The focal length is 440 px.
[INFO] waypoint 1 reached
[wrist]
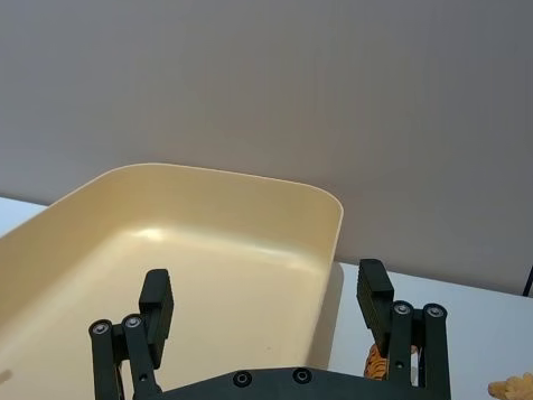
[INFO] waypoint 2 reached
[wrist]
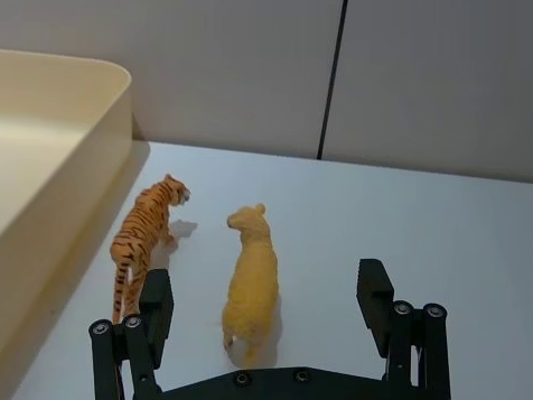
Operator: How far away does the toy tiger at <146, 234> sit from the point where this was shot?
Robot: approx. 27 centimetres
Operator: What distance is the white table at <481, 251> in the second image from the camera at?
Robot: approx. 36 centimetres
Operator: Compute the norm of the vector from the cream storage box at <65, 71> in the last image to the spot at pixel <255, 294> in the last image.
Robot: approx. 30 centimetres
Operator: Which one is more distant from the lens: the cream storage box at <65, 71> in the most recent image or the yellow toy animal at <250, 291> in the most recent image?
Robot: the cream storage box
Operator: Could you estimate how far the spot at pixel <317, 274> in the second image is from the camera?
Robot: approx. 33 centimetres
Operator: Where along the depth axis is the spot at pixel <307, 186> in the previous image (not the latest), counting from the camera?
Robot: approx. 42 centimetres
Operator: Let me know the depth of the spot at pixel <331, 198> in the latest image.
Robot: approx. 40 centimetres
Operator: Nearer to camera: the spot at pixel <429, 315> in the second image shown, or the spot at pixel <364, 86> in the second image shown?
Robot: the spot at pixel <429, 315> in the second image shown
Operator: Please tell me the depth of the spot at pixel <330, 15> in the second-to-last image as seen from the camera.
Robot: approx. 35 centimetres
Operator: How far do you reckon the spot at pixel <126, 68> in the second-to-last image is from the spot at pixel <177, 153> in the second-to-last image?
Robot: approx. 10 centimetres
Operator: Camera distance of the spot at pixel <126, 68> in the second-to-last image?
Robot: approx. 43 centimetres
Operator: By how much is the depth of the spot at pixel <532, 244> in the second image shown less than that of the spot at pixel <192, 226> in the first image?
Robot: 11 centimetres
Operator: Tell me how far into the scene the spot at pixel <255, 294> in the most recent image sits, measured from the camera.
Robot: approx. 24 centimetres
